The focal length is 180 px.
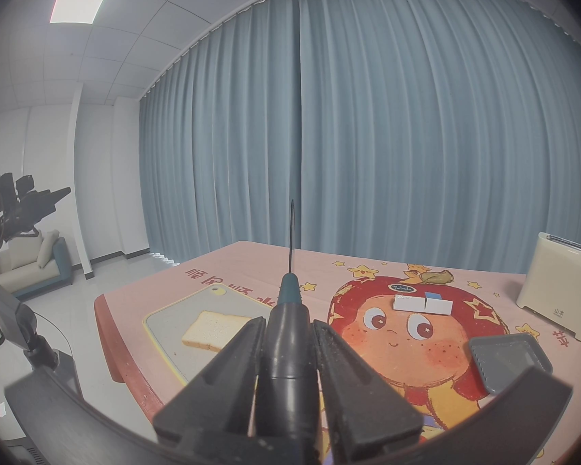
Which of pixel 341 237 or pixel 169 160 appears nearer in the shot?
pixel 341 237

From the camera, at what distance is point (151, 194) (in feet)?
7.228

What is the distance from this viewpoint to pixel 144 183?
2267 mm

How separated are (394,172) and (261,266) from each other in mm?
864

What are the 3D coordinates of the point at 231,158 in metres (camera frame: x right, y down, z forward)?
(-0.487, -0.612, 1.346)

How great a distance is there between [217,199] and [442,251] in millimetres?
1735

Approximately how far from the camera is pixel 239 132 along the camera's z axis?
1276mm

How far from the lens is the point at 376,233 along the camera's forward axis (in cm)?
97.3

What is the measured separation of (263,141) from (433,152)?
106.7 centimetres

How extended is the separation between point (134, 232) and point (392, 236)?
11.795 ft

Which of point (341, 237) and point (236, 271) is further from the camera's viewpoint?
point (341, 237)

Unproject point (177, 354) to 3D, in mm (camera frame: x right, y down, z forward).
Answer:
(-165, 179, 199)

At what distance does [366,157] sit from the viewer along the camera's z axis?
0.918 meters

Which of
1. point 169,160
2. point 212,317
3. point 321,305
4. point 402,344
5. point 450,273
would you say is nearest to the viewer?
point 402,344

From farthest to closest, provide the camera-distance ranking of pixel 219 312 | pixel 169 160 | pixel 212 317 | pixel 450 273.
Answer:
pixel 169 160 → pixel 450 273 → pixel 219 312 → pixel 212 317

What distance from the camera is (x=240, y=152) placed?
1321mm

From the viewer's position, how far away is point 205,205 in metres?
1.635

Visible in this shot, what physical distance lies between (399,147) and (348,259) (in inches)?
29.26

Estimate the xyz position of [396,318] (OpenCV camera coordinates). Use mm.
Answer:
(190, 155, 270)

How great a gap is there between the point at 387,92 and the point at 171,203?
2.399m

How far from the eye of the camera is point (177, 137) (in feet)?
5.376

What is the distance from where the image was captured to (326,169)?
1027mm

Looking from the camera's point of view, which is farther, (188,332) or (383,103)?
(383,103)
